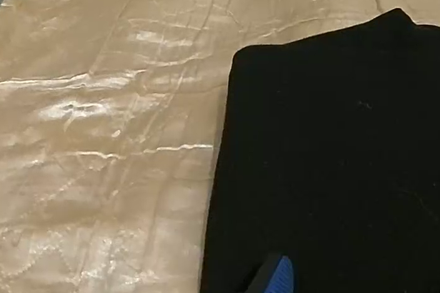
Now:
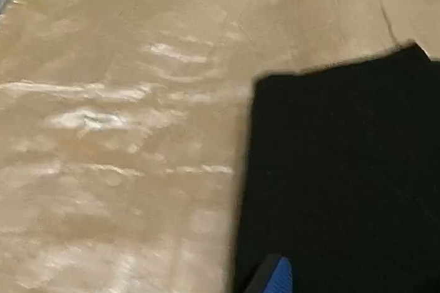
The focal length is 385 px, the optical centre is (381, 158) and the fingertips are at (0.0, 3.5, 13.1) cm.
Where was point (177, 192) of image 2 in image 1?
[157, 172]
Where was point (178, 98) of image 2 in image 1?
[162, 82]
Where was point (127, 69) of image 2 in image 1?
[113, 59]
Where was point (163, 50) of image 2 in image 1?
[149, 38]
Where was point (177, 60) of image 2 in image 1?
[163, 46]
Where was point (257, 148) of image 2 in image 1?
[234, 120]
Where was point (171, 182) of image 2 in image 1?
[152, 162]
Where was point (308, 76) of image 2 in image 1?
[288, 46]
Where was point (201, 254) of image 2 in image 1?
[177, 231]
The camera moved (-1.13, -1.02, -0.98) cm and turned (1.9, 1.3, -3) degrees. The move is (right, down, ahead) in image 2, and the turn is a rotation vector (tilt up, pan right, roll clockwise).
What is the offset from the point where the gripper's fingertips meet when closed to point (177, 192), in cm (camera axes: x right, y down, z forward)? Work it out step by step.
Same point in image 1: (157, 172)
Lens distortion: too large to triangulate
Estimated depth ≈ 16.6 cm
Right of the camera ≈ -9.8 cm
Down from the camera ≈ 1.6 cm
Offset = (right, down, depth) − fingertips = (-9.8, 1.6, 16.6) − (0.0, 3.5, 13.1) = (-9.8, -1.9, 3.5) cm
Is that point where the fingertips would close? no
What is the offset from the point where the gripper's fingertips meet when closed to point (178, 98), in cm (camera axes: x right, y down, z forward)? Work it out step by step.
Same point in image 1: (162, 82)
Lens distortion: too large to triangulate
Estimated depth ≈ 22.5 cm
Right of the camera ≈ -13.3 cm
Down from the camera ≈ -4.0 cm
Offset = (right, down, depth) − fingertips = (-13.3, -4.0, 22.5) − (0.0, 3.5, 13.1) = (-13.3, -7.5, 9.4) cm
Is that point where the fingertips would close? no
